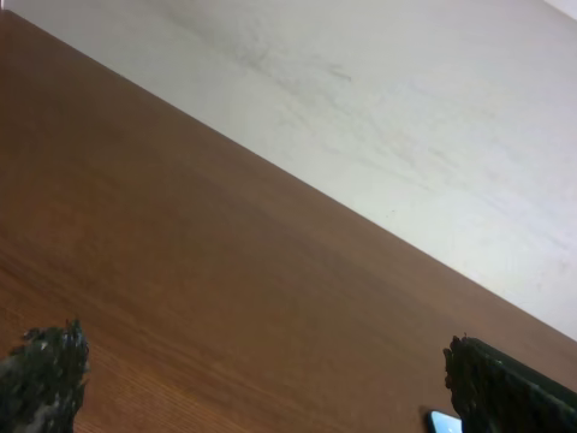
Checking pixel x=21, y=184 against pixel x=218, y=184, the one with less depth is pixel x=21, y=184.
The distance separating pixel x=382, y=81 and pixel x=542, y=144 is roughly 9.3 inches.
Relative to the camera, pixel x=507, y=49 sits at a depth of 19.8 inches.
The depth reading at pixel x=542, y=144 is 21.4 inches.
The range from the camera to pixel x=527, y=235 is 23.7 inches.
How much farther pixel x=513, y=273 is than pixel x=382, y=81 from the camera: 3.5 inches.
